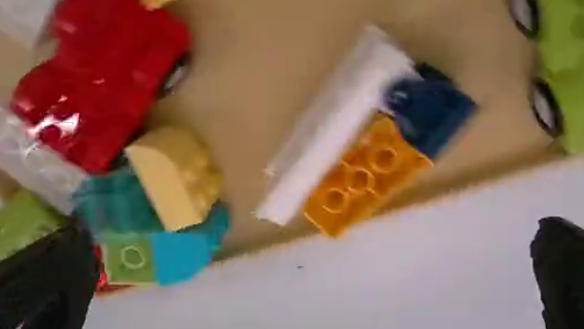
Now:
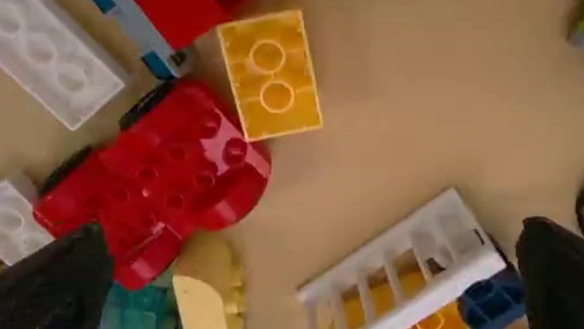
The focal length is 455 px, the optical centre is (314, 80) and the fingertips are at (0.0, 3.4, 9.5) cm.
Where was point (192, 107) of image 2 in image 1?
out of view
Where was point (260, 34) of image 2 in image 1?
out of view
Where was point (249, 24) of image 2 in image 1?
out of view
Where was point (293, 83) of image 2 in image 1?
out of view
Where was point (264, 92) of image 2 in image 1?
out of view
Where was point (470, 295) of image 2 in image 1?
[402, 112]
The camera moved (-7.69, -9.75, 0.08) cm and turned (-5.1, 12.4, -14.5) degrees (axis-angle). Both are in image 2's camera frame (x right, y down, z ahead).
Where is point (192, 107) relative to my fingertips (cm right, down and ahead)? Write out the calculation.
Same point in image 1: out of view, so can't triangulate
Depth by eye: about 18.0 cm
Right of the camera = (x - centre x) * depth / focal length = (192 - 314) * 18.0 / 455 = -4.8 cm
Down from the camera = (y - centre y) * depth / focal length = (107 - 80) * 18.0 / 455 = 1.1 cm
Offset = (right, down, depth) - fingertips = (-4.8, 1.1, 18.0) - (0.0, 3.4, 9.5) = (-4.8, -2.3, 8.5) cm
Between the fingers? no
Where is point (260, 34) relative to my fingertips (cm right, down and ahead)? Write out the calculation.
Same point in image 1: out of view, so can't triangulate
Depth by eye: about 17.4 cm
Right of the camera = (x - centre x) * depth / focal length = (260 - 314) * 17.4 / 455 = -2.1 cm
Down from the camera = (y - centre y) * depth / focal length = (34 - 80) * 17.4 / 455 = -1.8 cm
Offset = (right, down, depth) - fingertips = (-2.1, -1.8, 17.4) - (0.0, 3.4, 9.5) = (-2.1, -5.2, 7.9) cm
Between the fingers? no
